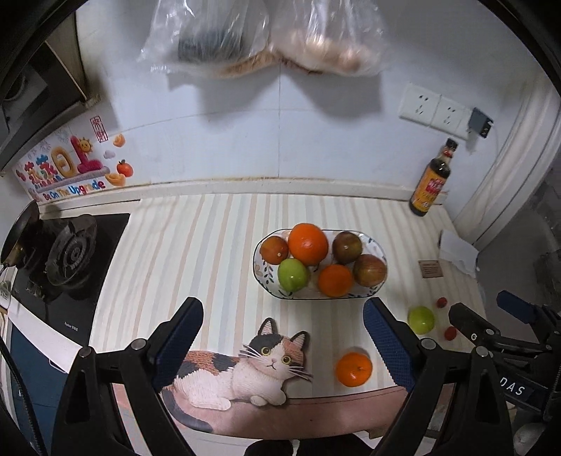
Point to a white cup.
I don't see the white cup anywhere in the frame.
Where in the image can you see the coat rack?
I'd need a view that shows the coat rack, and this one doesn't.
